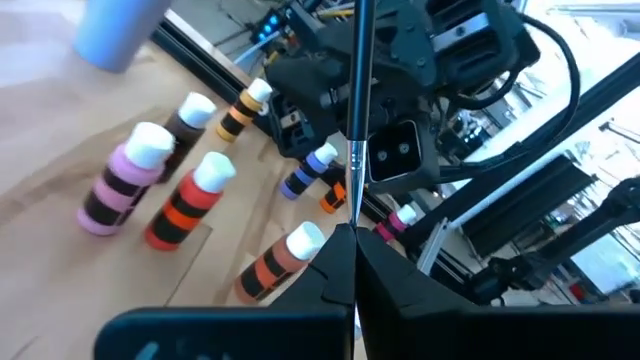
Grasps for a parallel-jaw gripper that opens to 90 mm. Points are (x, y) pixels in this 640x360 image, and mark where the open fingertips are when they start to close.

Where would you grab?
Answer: [[96, 146], [170, 184]]

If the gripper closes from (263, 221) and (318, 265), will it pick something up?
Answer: Yes

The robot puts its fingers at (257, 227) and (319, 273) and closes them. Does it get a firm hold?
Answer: Yes

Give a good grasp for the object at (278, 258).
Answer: [[271, 230], [307, 273]]

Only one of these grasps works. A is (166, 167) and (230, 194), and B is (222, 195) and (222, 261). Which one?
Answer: A

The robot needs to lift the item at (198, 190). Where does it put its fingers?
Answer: [[172, 169], [227, 209]]

